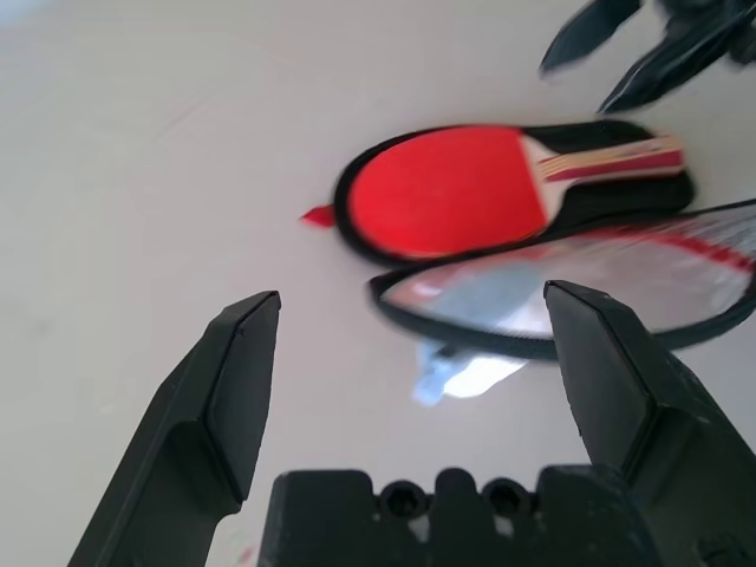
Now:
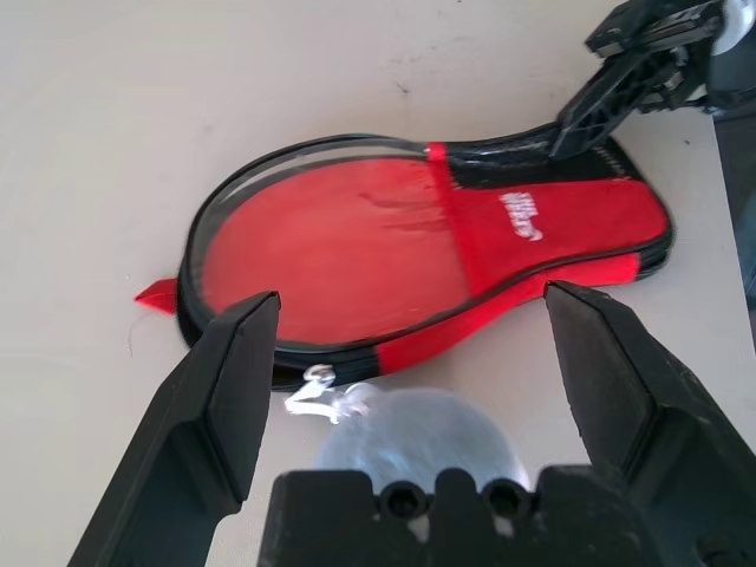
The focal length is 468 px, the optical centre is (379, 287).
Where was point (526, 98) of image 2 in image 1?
[664, 108]
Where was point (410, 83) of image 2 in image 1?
[559, 87]
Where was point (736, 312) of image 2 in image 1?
out of view
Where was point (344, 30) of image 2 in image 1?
[508, 36]
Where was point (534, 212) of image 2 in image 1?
moved
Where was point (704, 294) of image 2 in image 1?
out of view
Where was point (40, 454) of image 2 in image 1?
hidden
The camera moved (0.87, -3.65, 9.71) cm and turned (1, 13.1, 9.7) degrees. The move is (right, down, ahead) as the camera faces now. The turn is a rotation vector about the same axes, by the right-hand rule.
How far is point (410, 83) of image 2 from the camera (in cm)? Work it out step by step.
Match in image 1: (559, 87)
Lens distortion: small
Without the rotation = (559, 87) rotated by (-1, -13.1, -9.7) degrees = (411, 89)
Disparity in y = 89 − 83 = 6 px, too small to triangulate
Estimated depth ≈ 40.6 cm
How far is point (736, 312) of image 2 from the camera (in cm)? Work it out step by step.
Match in image 1: out of view, so can't triangulate
Estimated depth ≈ 24.6 cm
